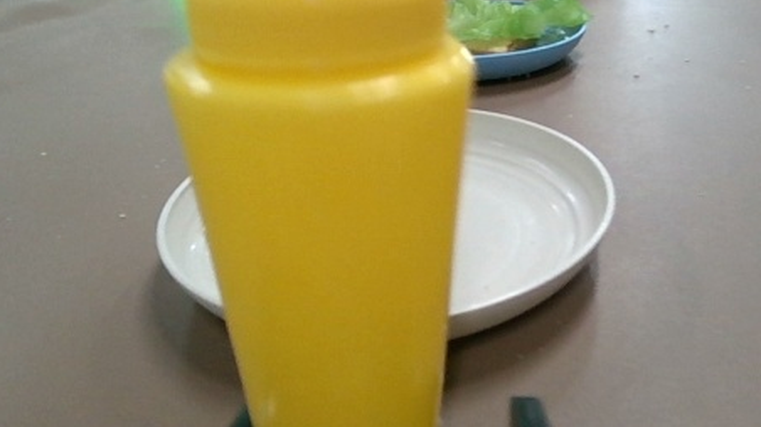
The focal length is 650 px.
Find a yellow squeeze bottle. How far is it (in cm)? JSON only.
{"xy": [320, 86], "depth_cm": 7.2}
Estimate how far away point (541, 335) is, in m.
0.241
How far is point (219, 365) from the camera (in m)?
0.235
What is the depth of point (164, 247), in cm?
25.4
